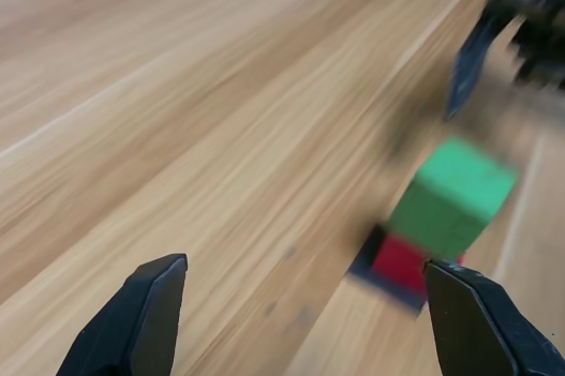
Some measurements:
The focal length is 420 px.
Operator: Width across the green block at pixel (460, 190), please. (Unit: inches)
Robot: 1.5 inches
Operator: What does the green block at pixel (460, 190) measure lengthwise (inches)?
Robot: 2.2 inches
